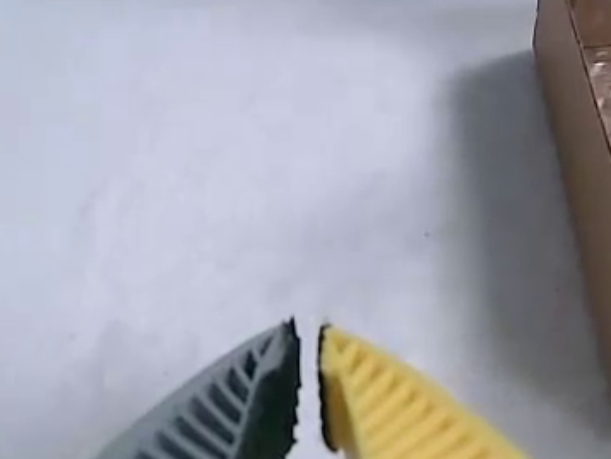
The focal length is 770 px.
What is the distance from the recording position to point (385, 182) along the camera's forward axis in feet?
0.84

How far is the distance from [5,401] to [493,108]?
182 millimetres

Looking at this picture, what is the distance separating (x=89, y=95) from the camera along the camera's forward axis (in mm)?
300

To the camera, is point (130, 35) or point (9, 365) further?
point (130, 35)

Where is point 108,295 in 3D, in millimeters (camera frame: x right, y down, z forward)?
(-60, 20, 242)

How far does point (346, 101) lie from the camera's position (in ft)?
0.93

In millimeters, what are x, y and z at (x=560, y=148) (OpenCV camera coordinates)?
(83, -27, 248)

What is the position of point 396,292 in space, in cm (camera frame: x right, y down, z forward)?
(2.7, 1.9, 23.0)

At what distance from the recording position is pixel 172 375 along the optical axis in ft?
0.73

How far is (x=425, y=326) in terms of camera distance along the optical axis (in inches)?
8.74

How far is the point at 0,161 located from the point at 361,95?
132 millimetres

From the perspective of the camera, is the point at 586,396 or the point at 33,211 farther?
the point at 33,211

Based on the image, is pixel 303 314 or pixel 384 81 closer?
pixel 303 314

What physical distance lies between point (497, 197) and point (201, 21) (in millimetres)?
150

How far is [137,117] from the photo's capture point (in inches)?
11.41

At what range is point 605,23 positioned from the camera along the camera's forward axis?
231 millimetres

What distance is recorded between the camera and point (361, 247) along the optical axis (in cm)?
24.1

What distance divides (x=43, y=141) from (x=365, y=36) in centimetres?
12.8

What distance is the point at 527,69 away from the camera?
0.28 m

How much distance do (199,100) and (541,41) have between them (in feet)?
0.42
